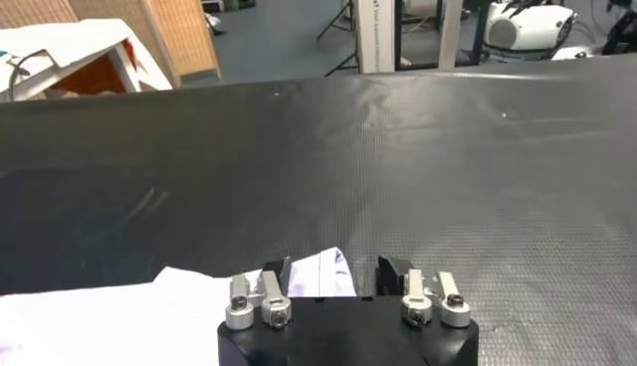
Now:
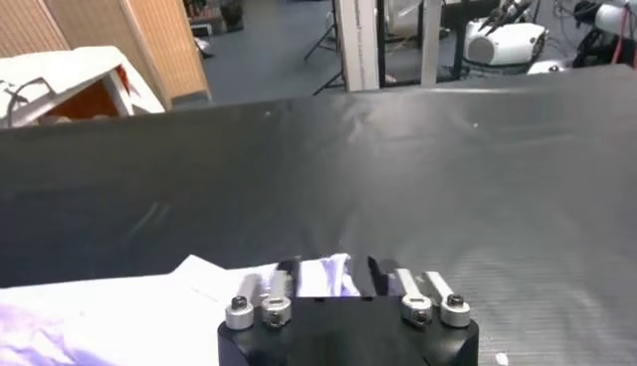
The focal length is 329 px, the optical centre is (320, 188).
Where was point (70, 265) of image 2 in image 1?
[59, 251]
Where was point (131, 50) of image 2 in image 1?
[140, 24]
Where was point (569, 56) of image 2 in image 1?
[598, 42]
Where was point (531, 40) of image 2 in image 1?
[558, 24]
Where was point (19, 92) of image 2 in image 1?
[21, 65]
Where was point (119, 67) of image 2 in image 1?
[126, 41]
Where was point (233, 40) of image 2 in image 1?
[245, 17]
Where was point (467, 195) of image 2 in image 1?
[491, 193]
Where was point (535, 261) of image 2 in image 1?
[570, 272]
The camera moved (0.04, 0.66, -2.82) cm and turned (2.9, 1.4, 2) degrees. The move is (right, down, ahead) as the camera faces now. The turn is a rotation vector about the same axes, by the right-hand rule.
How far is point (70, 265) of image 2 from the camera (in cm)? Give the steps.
In image 1: (59, 251)
Lens distortion: small
Without the rotation = (59, 251) rotated by (-2.9, -1.4, -2) degrees = (45, 279)
Parallax in x = 45 - 70 = -25 px
Pixels from centre = 45 - 320 = -275 px
Depth = (focal length * move right - pixels from centre * move ahead) / parallax = (329 * 0.04 - (-275) * (-2.82)) / (-25) = (13.16 - 775.5) / (-25) = -762.34 / (-25) = 30.5 cm
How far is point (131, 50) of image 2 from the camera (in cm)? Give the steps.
In image 1: (140, 24)
Lens distortion: small
Without the rotation = (140, 24) rotated by (-2.9, -1.4, -2) degrees = (128, 49)
Parallax in x = 128 - 131 = -3 px, too small to triangulate
Depth by eye ≈ 196.5 cm
